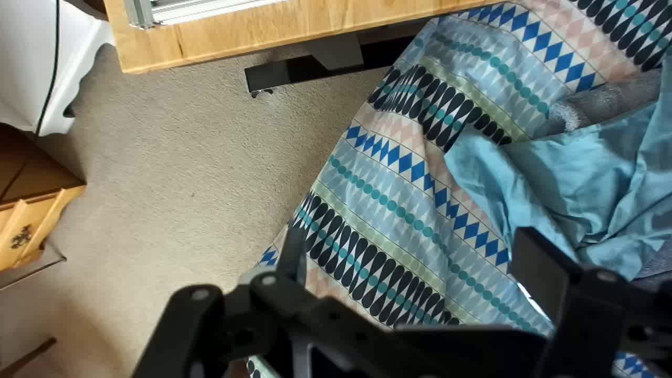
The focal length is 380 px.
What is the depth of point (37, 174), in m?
1.316
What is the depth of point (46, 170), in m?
1.360
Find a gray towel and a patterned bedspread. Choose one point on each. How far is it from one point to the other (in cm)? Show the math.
Gray towel: pixel (591, 106), depth ≈ 59.5 cm
Patterned bedspread: pixel (409, 253), depth ≈ 68.1 cm
Offset across the image ≈ 35.8 cm
Depth offset = 68.1 - 59.5 = 8.6 cm
Total distance = sqrt(offset across the image^2 + depth offset^2) = sqrt(35.8^2 + 8.6^2) = 36.8 cm
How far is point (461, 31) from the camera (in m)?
0.642
